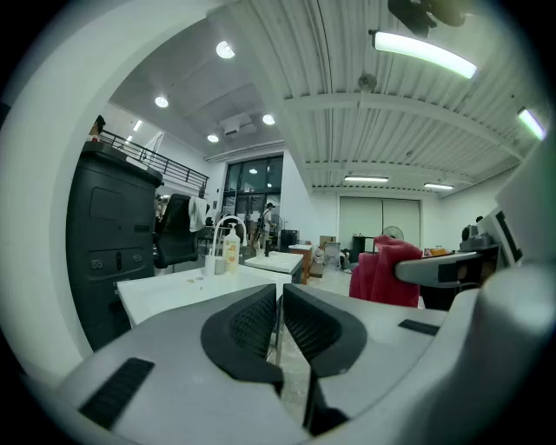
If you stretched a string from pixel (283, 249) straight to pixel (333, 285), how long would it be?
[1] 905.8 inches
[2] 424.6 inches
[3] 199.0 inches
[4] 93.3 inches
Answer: 4
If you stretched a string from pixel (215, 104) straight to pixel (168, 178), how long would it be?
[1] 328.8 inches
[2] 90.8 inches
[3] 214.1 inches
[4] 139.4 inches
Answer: 4
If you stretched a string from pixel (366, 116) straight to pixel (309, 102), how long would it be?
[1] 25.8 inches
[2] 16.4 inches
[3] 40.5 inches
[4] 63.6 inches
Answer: 3
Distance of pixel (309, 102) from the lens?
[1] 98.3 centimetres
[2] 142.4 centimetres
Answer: 2
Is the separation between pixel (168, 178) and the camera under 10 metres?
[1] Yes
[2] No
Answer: 1
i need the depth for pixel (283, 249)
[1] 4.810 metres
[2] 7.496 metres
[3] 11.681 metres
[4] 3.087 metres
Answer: 1
